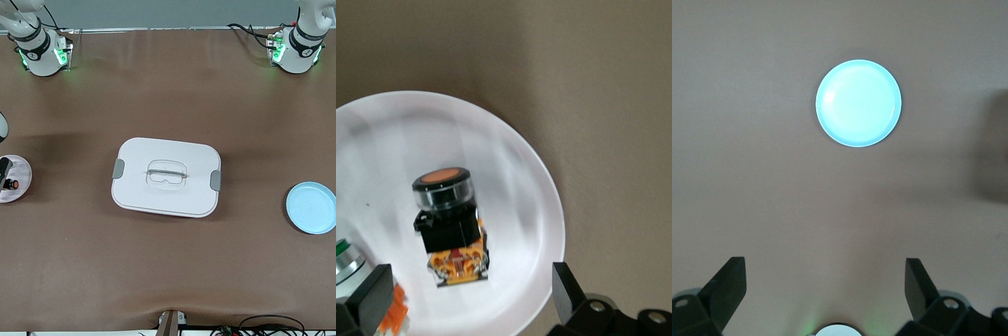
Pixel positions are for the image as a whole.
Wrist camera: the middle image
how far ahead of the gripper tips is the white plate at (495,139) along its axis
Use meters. About 0.012 meters, forward only.
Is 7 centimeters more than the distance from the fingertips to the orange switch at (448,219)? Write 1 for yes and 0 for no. 1
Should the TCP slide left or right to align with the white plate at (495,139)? Confirmed: right.
